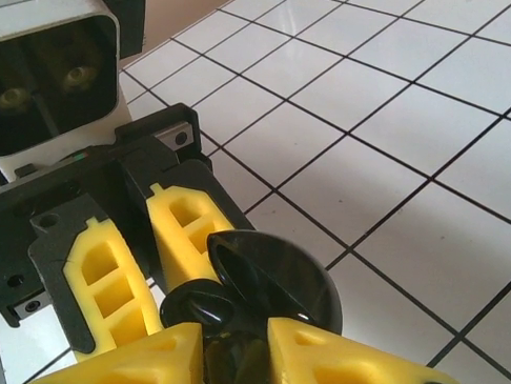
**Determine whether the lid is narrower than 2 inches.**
yes

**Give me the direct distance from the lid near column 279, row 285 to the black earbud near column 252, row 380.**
roughly 0.9 inches

